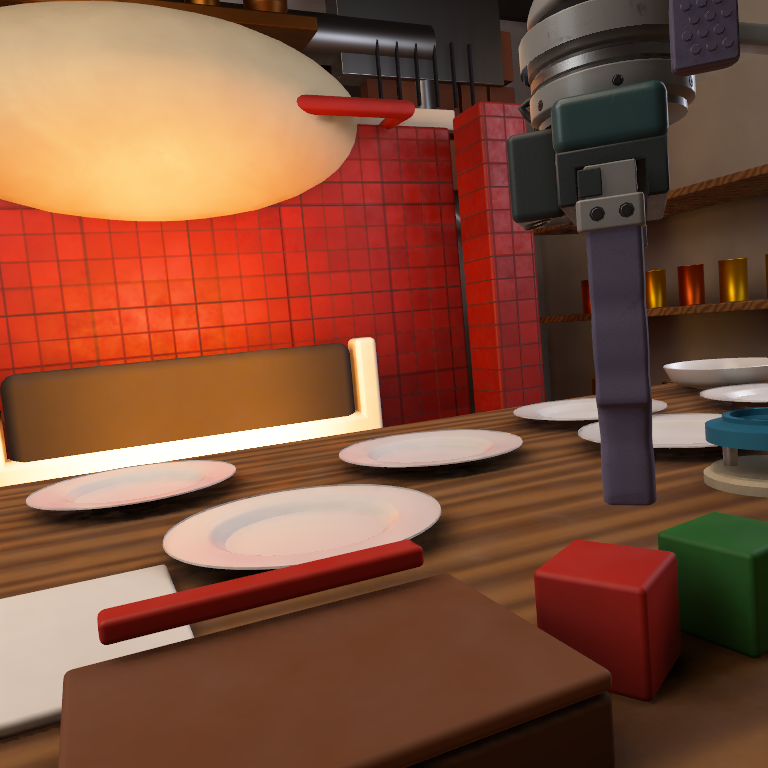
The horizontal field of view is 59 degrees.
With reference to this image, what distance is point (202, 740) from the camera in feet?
0.72

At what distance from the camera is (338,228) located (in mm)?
2759

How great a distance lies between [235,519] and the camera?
58.2cm

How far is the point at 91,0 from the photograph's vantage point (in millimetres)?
2398

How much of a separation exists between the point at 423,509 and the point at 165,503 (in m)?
0.31

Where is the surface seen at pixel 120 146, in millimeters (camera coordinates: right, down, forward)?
(-853, -768, 2194)

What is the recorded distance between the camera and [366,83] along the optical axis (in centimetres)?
414.5

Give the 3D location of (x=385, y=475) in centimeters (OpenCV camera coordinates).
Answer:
(0.2, 10.2, 75.5)

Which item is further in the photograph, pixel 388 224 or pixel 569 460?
pixel 388 224

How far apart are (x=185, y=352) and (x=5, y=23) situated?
1.18m

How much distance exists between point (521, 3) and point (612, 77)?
5.20 m

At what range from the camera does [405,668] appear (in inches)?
9.95

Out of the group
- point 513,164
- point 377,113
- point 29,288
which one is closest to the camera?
point 513,164

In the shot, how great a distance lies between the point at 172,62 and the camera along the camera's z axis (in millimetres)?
2201

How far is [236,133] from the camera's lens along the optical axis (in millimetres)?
2333

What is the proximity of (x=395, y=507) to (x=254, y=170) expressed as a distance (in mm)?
2129

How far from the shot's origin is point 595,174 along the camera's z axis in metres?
0.23

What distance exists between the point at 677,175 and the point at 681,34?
365.1cm

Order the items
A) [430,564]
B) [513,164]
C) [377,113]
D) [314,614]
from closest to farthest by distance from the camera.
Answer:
[513,164]
[314,614]
[430,564]
[377,113]

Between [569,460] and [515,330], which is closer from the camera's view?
[569,460]

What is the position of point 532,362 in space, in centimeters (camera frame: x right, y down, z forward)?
(60.8, -8.8, 277.5)

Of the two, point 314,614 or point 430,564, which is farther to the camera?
point 430,564

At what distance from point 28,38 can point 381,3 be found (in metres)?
2.60
